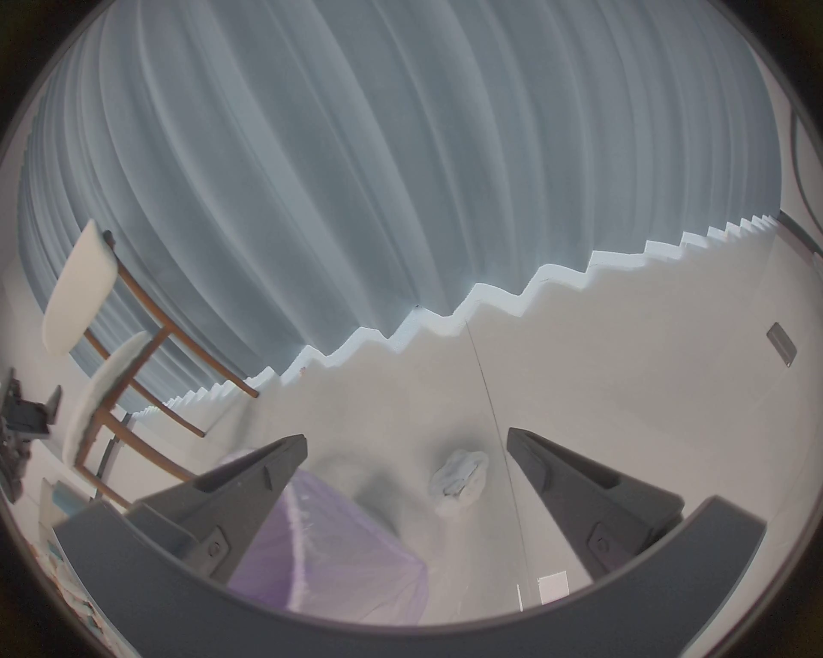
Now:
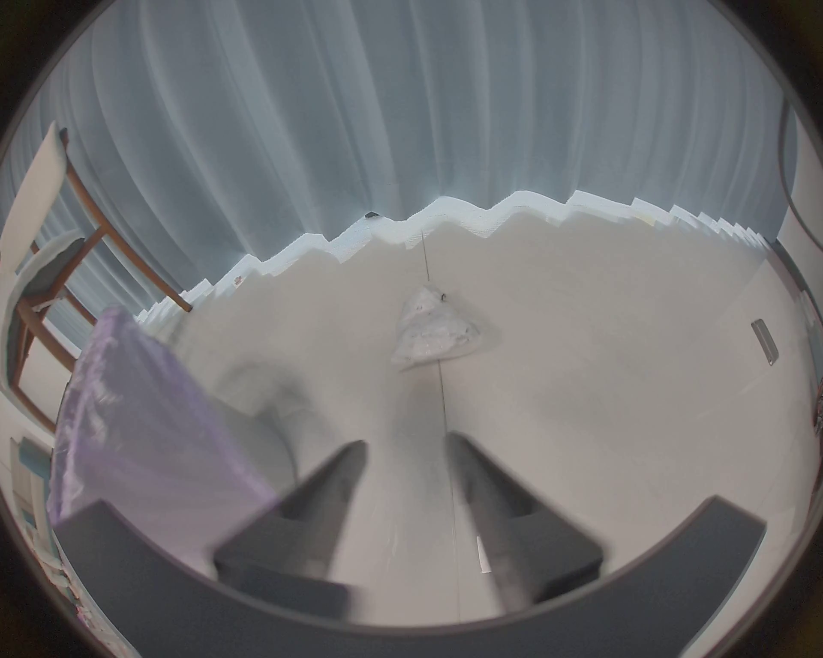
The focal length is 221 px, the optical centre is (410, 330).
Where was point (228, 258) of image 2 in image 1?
[291, 351]
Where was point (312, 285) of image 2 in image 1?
[380, 379]
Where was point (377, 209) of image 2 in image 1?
[424, 304]
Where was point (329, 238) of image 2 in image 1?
[387, 335]
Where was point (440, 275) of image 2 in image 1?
[490, 365]
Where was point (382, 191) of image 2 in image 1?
[427, 290]
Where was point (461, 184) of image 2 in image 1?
[492, 271]
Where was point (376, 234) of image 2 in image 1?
[425, 325]
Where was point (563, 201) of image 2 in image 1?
[583, 270]
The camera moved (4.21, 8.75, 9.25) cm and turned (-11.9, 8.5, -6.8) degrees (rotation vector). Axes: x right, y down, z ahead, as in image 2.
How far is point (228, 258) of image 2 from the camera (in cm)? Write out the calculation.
Same point in image 1: (291, 351)
Lens distortion: too large to triangulate
Depth ≈ 51.1 cm
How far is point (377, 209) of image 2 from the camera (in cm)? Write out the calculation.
Same point in image 1: (424, 304)
Lens distortion: too large to triangulate
Depth ≈ 49.3 cm
